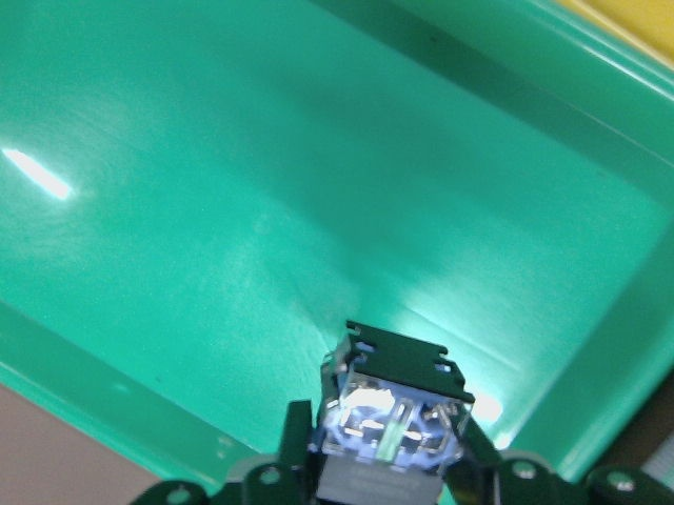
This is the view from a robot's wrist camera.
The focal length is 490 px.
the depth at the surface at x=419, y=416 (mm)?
120mm
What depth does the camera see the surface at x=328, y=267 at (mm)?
220mm
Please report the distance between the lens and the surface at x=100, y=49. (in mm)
211mm
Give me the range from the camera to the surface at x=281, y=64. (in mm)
204mm
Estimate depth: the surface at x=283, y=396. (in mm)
237mm
